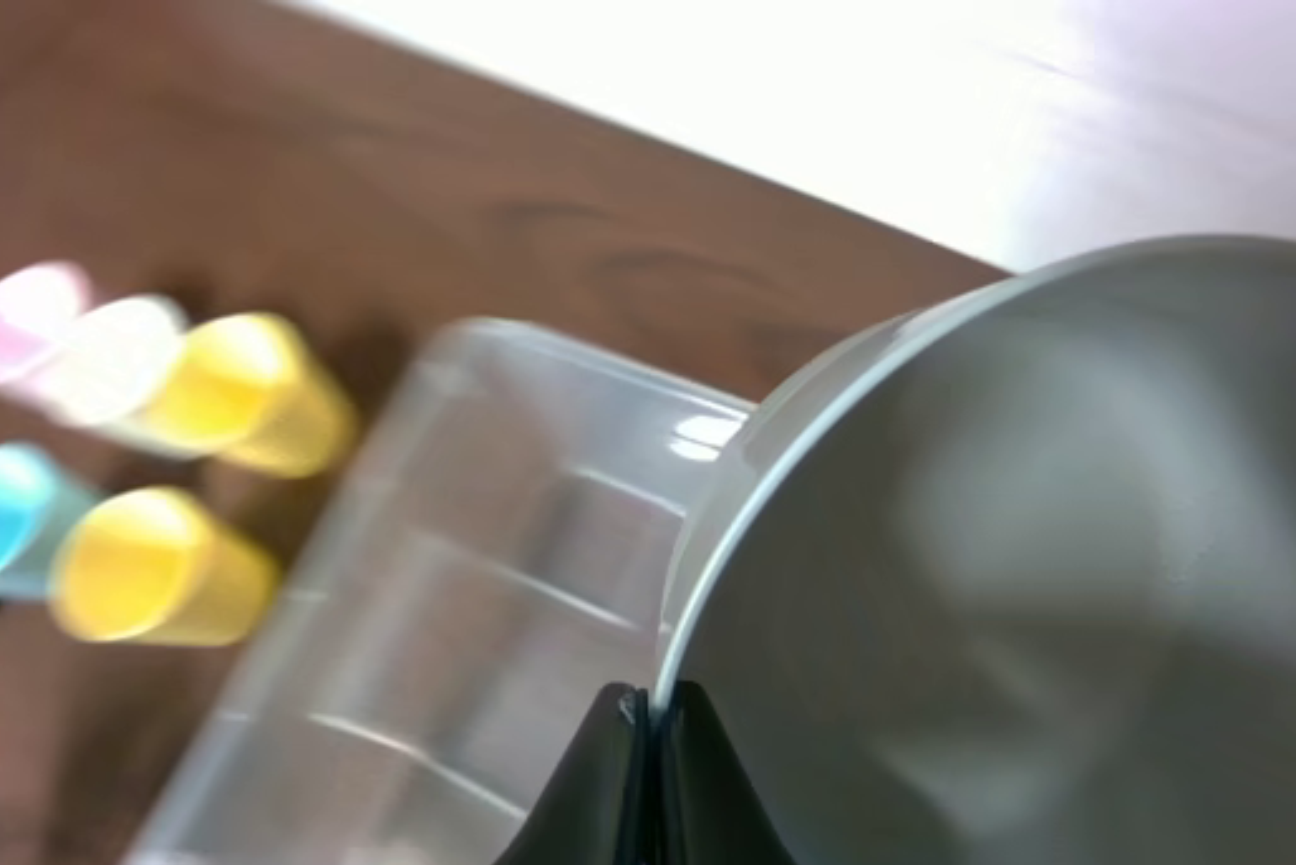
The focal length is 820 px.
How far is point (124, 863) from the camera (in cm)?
42.6
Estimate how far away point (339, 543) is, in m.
0.325
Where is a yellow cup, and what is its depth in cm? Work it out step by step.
Location: (210, 404)
Edge pixels: (175, 366), (357, 418)
Size in the image = sqrt((357 - 175)**2 + (418 - 366)**2) = 189 px
Real size ~ 10.3 cm
Depth = focal length * real size / size in the image = 820 * 10.3 / 189 = 44.7 cm
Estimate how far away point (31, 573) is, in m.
0.420
